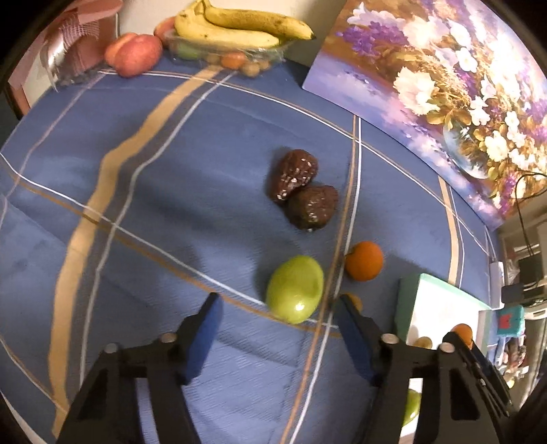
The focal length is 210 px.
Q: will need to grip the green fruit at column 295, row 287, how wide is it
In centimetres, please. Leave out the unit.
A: 3.8
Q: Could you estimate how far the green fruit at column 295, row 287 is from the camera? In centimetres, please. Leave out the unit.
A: 13.5
